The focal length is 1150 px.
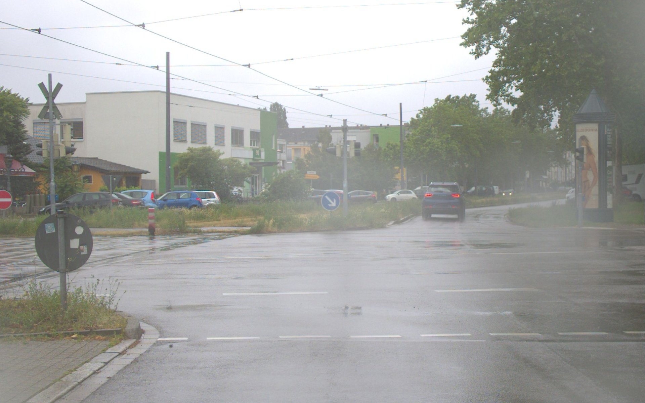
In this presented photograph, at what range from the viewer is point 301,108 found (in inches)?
1419

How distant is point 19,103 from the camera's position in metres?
68.8

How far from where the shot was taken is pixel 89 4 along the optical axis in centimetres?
920

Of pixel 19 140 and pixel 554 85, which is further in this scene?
pixel 19 140

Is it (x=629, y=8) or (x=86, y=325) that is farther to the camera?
(x=629, y=8)

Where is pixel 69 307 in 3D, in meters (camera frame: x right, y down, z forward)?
(-2.60, 1.13, 11.94)

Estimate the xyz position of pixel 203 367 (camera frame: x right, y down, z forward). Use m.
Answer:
(-0.96, 1.39, 9.50)

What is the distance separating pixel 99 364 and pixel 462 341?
3.61 metres

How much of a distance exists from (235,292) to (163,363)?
6172mm

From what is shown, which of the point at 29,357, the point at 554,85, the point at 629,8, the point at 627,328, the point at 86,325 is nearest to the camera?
the point at 29,357

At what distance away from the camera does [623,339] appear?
11.2 meters

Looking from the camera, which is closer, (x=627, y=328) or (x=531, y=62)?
(x=627, y=328)

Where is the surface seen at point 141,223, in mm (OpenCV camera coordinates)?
(-6396, 929, 41136)

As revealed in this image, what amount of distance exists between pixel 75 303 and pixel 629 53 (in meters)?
40.6

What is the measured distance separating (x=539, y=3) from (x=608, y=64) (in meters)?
4.20

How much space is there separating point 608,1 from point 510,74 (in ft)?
26.5

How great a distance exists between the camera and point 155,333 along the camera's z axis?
37.1 feet

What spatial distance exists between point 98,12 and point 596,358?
5124 millimetres

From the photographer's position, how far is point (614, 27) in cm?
4917

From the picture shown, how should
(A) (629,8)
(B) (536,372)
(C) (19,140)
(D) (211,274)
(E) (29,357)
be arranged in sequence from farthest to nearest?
(C) (19,140)
(A) (629,8)
(D) (211,274)
(E) (29,357)
(B) (536,372)

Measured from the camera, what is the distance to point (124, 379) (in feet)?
28.9

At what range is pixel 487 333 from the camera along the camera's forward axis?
11.7 metres

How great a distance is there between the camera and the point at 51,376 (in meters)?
8.85
